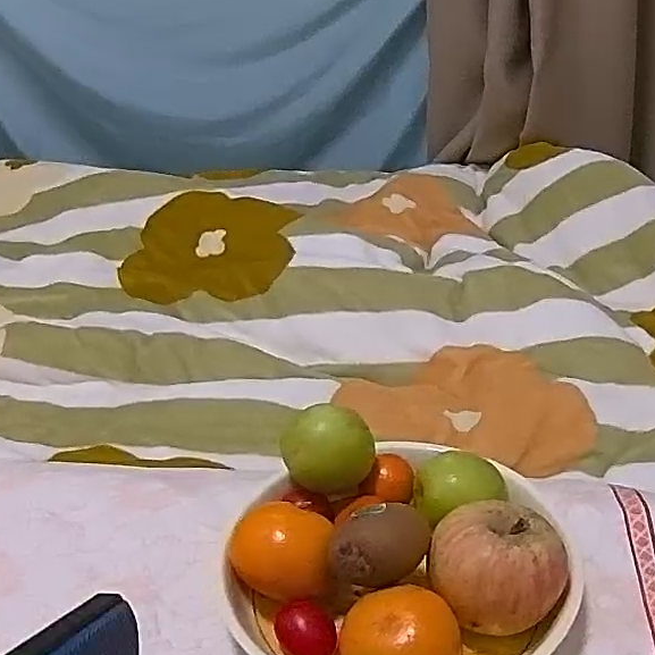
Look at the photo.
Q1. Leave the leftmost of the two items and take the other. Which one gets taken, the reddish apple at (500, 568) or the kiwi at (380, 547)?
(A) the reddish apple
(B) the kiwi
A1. (A)

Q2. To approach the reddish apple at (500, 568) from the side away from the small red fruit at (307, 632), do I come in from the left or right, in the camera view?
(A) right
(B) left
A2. (A)

